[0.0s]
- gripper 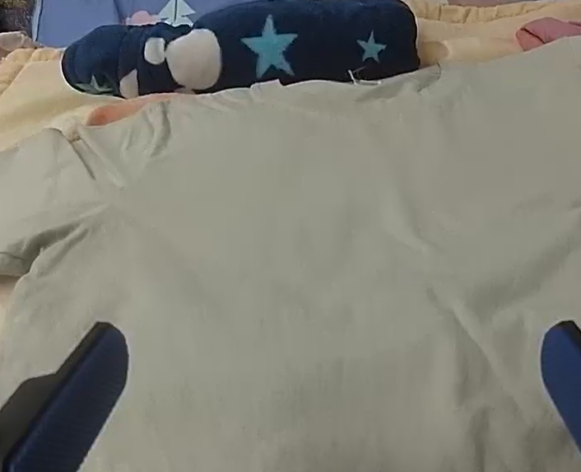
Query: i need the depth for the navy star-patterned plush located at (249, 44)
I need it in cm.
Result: 45.5
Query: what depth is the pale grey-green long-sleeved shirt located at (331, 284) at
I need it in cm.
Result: 25.2
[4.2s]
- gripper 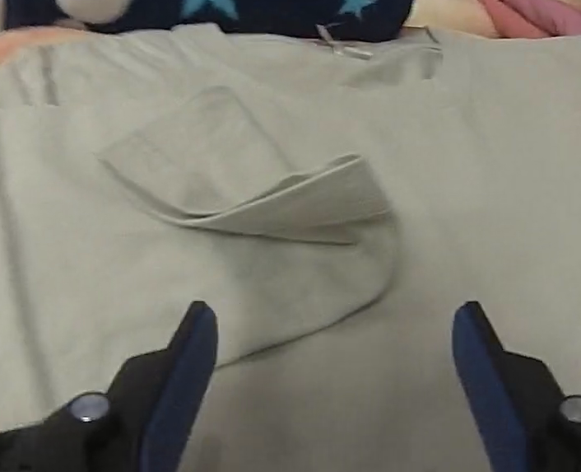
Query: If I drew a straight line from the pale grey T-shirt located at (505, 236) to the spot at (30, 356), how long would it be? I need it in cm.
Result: 19.6
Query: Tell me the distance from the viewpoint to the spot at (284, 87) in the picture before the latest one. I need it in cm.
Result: 42.9
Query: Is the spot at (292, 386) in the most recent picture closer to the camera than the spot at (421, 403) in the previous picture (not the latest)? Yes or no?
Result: Yes
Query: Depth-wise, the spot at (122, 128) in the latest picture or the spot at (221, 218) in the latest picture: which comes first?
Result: spot at (221, 218) in the latest picture
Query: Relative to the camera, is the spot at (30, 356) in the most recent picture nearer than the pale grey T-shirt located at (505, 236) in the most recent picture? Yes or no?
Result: Yes
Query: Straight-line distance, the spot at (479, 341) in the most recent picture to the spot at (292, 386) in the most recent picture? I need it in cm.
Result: 7.2
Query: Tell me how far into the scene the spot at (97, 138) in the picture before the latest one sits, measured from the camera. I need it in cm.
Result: 39.1
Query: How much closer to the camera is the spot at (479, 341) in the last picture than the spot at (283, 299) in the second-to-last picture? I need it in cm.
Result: 14.5
